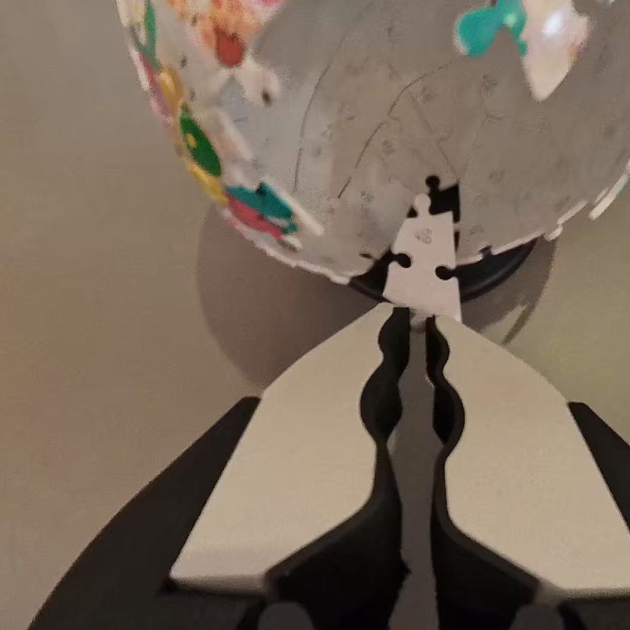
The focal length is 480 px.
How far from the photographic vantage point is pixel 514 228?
0.108 metres

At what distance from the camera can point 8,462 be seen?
0.196 metres

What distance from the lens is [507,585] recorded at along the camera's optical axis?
58 millimetres

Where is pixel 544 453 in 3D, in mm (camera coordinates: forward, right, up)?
(74, 39, -24)

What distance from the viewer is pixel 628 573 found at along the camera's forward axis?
0.177ft

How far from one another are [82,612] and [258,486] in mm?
26

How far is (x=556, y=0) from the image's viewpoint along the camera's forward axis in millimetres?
67

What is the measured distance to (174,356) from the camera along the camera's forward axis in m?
0.194

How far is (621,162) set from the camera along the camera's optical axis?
0.096 meters

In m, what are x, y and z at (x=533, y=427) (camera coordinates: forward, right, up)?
(0.080, 0.040, -0.021)

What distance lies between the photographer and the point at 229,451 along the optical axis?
8.5cm

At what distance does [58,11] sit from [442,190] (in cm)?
25.2

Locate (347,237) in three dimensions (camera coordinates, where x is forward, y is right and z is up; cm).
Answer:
(10.5, 0.8, 1.6)

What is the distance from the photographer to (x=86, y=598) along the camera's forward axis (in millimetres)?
65
